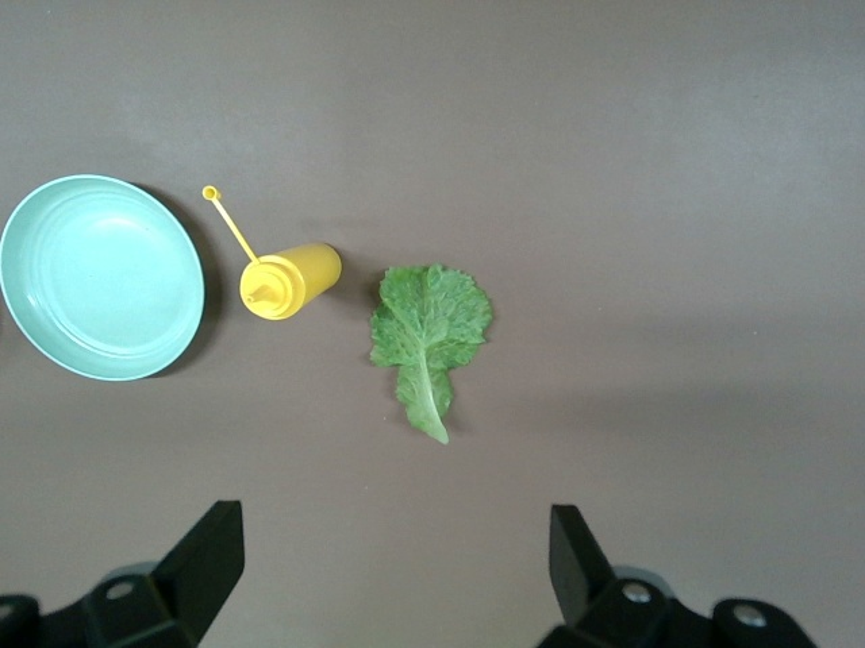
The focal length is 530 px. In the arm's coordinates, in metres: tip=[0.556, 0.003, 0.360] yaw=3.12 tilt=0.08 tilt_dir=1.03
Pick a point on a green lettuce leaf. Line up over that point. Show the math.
Green lettuce leaf: at (434, 316)
Spot straight below the gripper: (435, 322)
Gap right in the picture ≈ -0.001 m
Gap up in the picture ≈ 0.005 m
Picture right, in the arm's axes = (cos(yaw), sin(yaw)) = (cos(3.12), sin(3.12)) = (-1.000, 0.022)
Picture up, in the arm's axes = (-sin(yaw), cos(yaw)) = (-0.022, -1.000)
Move = gap right × picture right + gap up × picture up = -0.001 × (-1.000, 0.022) + 0.005 × (-0.022, -1.000) = (0.001, -0.005) m
Goal = tip + move = (0.556, 0.003) + (0.001, -0.005) = (0.557, -0.002) m
Length of the move = √(0.001² + (-0.005)²) = 0.005 m
Already lined up (within 0.02 m)? 0.005 < 0.02, so yes
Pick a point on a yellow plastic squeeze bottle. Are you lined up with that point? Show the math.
Yellow plastic squeeze bottle: at (280, 282)
Spot straight below the gripper: (435, 322)
Gap right in the picture ≈ -0.103 m
Gap up in the picture ≈ 0.053 m
Picture right, in the arm's axes = (cos(yaw), sin(yaw)) = (cos(3.12), sin(3.12)) = (-1.000, 0.022)
Picture up, in the arm's axes = (-sin(yaw), cos(yaw)) = (-0.022, -1.000)
Move = gap right × picture right + gap up × picture up = -0.103 × (-1.000, 0.022) + 0.053 × (-0.022, -1.000) = (0.102, -0.055) m
Goal = tip + move = (0.556, 0.003) + (0.102, -0.055) = (0.658, -0.052) m
Length of the move = √(0.102² + (-0.055)²) = 0.116 m
Lined up (within 0.02 m)? 0.116 ≥ 0.02, so no
